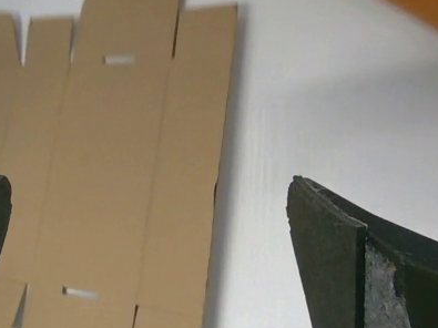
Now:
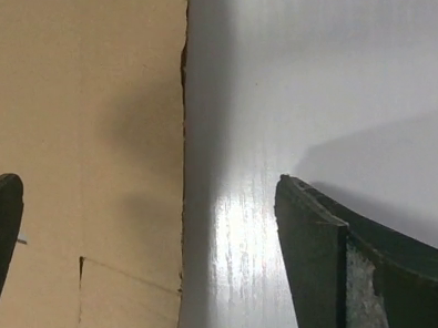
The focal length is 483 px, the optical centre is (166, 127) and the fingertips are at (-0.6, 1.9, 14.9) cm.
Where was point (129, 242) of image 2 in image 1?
[171, 290]
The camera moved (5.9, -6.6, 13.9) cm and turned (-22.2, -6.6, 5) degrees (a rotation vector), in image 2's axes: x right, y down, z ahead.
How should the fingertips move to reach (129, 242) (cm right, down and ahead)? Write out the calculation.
Same point in image 1: (171, 290)
Lens distortion: small
Without the rotation = (171, 290) rotated by (22.2, 6.6, -5) degrees = (232, 94)
Parallax in y = 94 - 242 = -148 px
Pixels from centre = 94 - 127 = -33 px
Depth = (focal length * move down - pixels from centre * move ahead) / parallax = (483 * (-6.6) - (-33) * 13.9) / (-148) = (-3187.8 - (-458.7)) / (-148) = -2729.1 / (-148) = 18.4 cm
Right of the camera = (x - centre x) * depth / focal length = (129 - 166) * 18.4 / 483 = -1.4 cm
Down from the camera = (y - centre y) * depth / focal length = (242 - 127) * 18.4 / 483 = 4.4 cm
Offset = (right, down, depth) - fingertips = (-1.4, 4.4, 18.4) - (-0.6, 1.9, 14.9) = (-0.8, 2.5, 3.5) cm
If I closed now, would that point be between the fingertips? no
